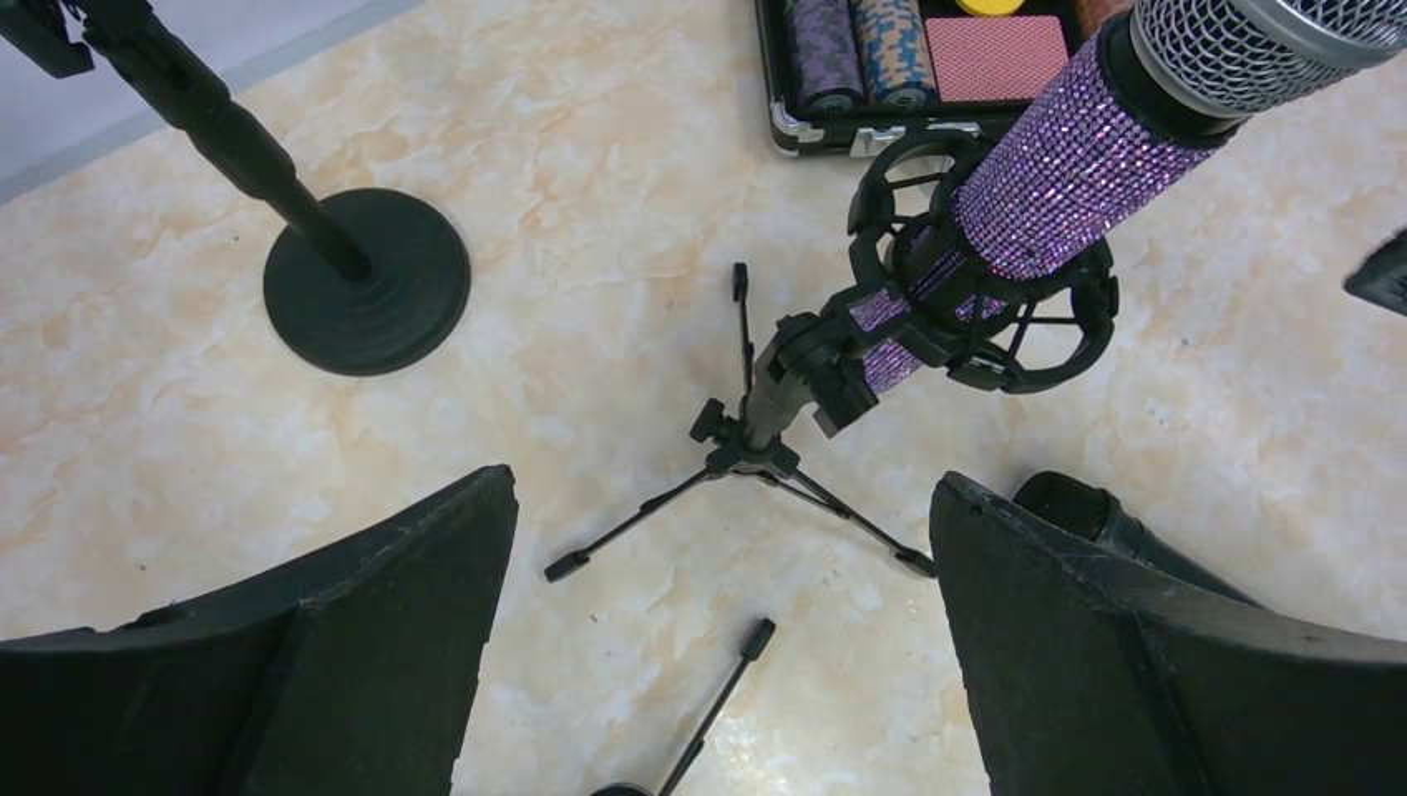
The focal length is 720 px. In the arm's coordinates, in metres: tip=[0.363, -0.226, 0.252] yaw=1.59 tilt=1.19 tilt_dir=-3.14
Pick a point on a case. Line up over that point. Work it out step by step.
Case: at (851, 133)
Going straight down, the gripper lands at: (699, 579)
Gap right in the picture ≈ 0.086 m
Gap up in the picture ≈ 0.247 m
Picture right, in the arm's axes = (cos(yaw), sin(yaw)) = (cos(1.59), sin(1.59)) = (-0.019, 1.000)
Picture up, in the arm's axes = (-sin(yaw), cos(yaw)) = (-1.000, -0.019)
Move = gap right * picture right + gap up * picture up = 0.086 * (-0.019, 1.000) + 0.247 * (-1.000, -0.019) = (-0.249, 0.081) m
New position = tip + move = (0.363, -0.226) + (-0.249, 0.081) = (0.114, -0.145) m
Length of the move = sqrt((-0.249)^2 + 0.081^2) = 0.262 m
Lined up to begin with (within 0.02 m)? 0.262 >= 0.02, so no
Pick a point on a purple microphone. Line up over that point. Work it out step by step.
Purple microphone: at (1188, 65)
Going straight down, the gripper lands at: (699, 579)
Gap right in the picture ≈ 0.101 m
Gap up in the picture ≈ 0.088 m
Picture right, in the arm's axes = (cos(yaw), sin(yaw)) = (cos(1.59), sin(1.59)) = (-0.019, 1.000)
Picture up, in the arm's axes = (-sin(yaw), cos(yaw)) = (-1.000, -0.019)
Move = gap right * picture right + gap up * picture up = 0.101 * (-0.019, 1.000) + 0.088 * (-1.000, -0.019) = (-0.090, 0.099) m
New position = tip + move = (0.363, -0.226) + (-0.090, 0.099) = (0.273, -0.127) m
Length of the move = sqrt((-0.090)^2 + 0.099^2) = 0.134 m
Lined up to begin with (within 0.02 m)? 0.134 >= 0.02, so no
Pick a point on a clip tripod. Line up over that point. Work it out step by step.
Clip tripod: at (749, 456)
Going straight down, the gripper lands at: (699, 579)
Gap right in the picture ≈ 0.020 m
Gap up in the picture ≈ 0.048 m
Picture right, in the arm's axes = (cos(yaw), sin(yaw)) = (cos(1.59), sin(1.59)) = (-0.019, 1.000)
Picture up, in the arm's axes = (-sin(yaw), cos(yaw)) = (-1.000, -0.019)
Move = gap right * picture right + gap up * picture up = 0.020 * (-0.019, 1.000) + 0.048 * (-1.000, -0.019) = (-0.048, 0.019) m
New position = tip + move = (0.363, -0.226) + (-0.048, 0.019) = (0.315, -0.207) m
Length of the move = sqrt((-0.048)^2 + 0.019^2) = 0.052 m
Lined up to begin with (within 0.02 m)? 0.052 >= 0.02, so no
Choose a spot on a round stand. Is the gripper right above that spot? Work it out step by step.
Round stand: at (364, 327)
Going straight down, the gripper lands at: (699, 579)
Gap right in the picture ≈ -0.182 m
Gap up in the picture ≈ 0.129 m
Picture right, in the arm's axes = (cos(yaw), sin(yaw)) = (cos(1.59), sin(1.59)) = (-0.019, 1.000)
Picture up, in the arm's axes = (-sin(yaw), cos(yaw)) = (-1.000, -0.019)
Move = gap right * picture right + gap up * picture up = -0.182 * (-0.019, 1.000) + 0.129 * (-1.000, -0.019) = (-0.126, -0.184) m
New position = tip + move = (0.363, -0.226) + (-0.126, -0.184) = (0.237, -0.410) m
Length of the move = sqrt((-0.126)^2 + (-0.184)^2) = 0.223 m
Lined up (within 0.02 m)? 0.223 >= 0.02, so no
